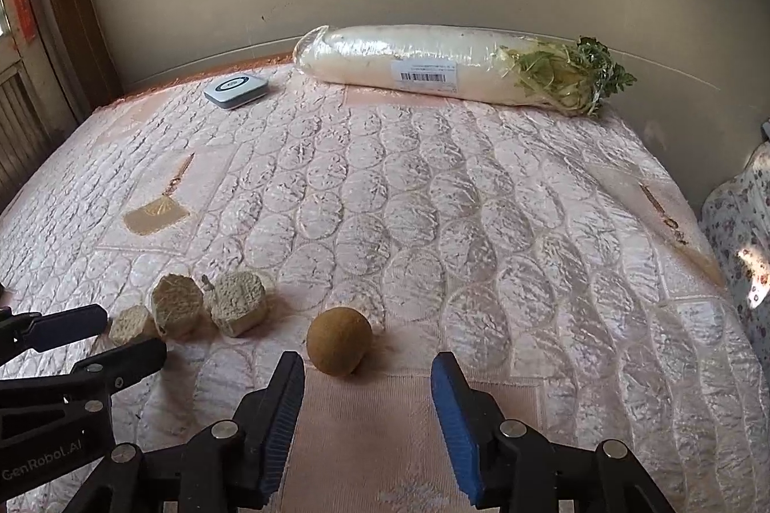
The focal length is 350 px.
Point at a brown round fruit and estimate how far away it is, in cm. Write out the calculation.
Location: (338, 340)
Edges: (318, 368), (357, 311)
Span in pixels = √((357 − 318)² + (368 − 311)²) = 69 px
True span ≈ 2.8 cm
Depth = focal length × true span ÷ span in pixels = 350 × 2.8 ÷ 69 = 14.2 cm
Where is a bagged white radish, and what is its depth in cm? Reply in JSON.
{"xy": [494, 67], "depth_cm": 24.2}
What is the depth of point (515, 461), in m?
0.064
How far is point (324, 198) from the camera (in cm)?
22.3
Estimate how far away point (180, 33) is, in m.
0.554
